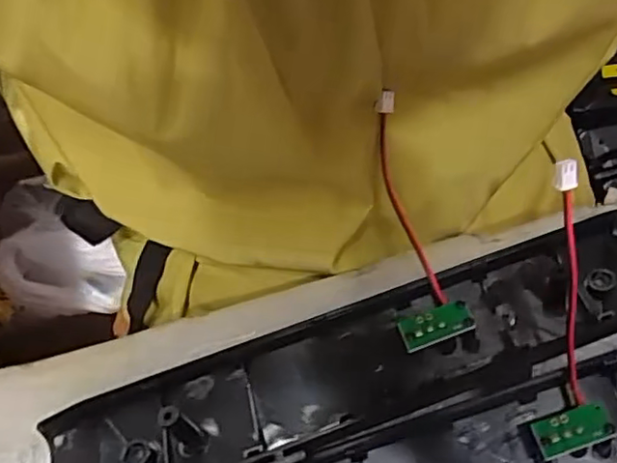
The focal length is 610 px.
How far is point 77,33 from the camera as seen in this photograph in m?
0.191

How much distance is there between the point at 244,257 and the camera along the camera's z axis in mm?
325

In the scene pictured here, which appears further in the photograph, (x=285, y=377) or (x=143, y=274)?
(x=143, y=274)

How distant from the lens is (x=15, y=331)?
110.9cm

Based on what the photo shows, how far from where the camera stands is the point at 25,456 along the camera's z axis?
280mm

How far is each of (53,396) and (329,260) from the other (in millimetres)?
136

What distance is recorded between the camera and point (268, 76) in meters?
0.201

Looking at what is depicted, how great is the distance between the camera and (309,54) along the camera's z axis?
211 mm

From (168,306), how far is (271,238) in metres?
0.108

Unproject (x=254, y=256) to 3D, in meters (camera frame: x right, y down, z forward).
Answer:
(-0.026, 0.013, 0.323)

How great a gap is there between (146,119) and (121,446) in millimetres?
141

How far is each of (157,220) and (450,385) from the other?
17.3 centimetres

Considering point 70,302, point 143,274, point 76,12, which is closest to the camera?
point 76,12

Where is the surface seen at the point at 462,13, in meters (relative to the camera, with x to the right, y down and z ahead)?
(0.053, -0.075, 0.201)

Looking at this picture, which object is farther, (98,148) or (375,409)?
(98,148)

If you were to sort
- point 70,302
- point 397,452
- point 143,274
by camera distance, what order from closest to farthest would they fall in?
point 397,452 → point 143,274 → point 70,302

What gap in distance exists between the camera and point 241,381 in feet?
0.890

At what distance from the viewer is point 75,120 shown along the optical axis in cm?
31.9

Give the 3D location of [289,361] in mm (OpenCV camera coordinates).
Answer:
(-7, 57, 270)

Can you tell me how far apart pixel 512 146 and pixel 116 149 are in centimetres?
20.2

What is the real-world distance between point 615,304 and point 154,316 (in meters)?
0.273

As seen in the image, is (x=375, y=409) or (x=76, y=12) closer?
(x=76, y=12)

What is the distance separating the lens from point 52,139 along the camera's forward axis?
0.328m
